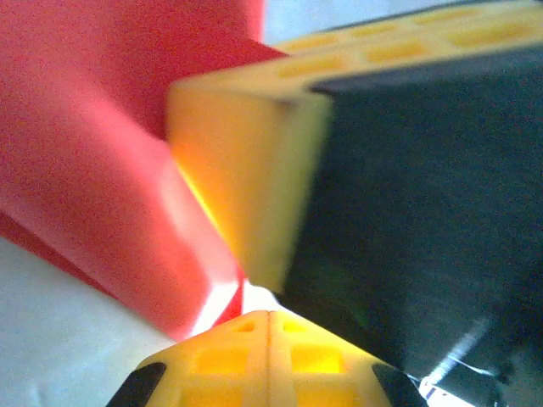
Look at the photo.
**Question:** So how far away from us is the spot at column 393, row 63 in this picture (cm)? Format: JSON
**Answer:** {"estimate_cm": 4.6}

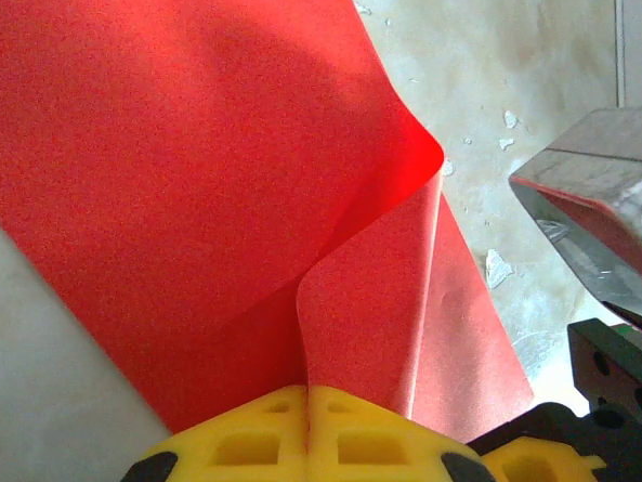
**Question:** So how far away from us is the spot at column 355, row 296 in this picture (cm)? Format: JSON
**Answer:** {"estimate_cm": 10.6}

